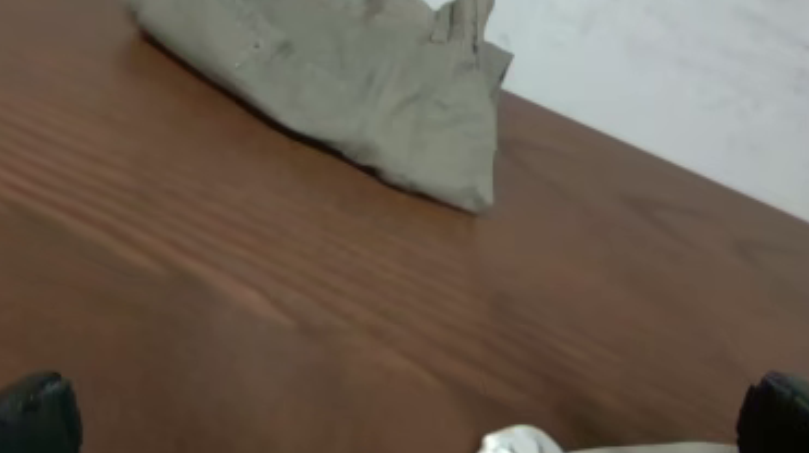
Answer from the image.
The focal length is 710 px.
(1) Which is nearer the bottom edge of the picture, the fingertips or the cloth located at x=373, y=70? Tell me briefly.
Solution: The fingertips are nearer the bottom of the picture than the cloth located at x=373, y=70.
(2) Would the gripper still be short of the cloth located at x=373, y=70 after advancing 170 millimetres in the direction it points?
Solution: Yes.
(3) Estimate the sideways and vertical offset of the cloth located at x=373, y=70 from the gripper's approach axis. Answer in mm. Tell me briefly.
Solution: Move 27 millimetres to the left and 78 millimetres down.
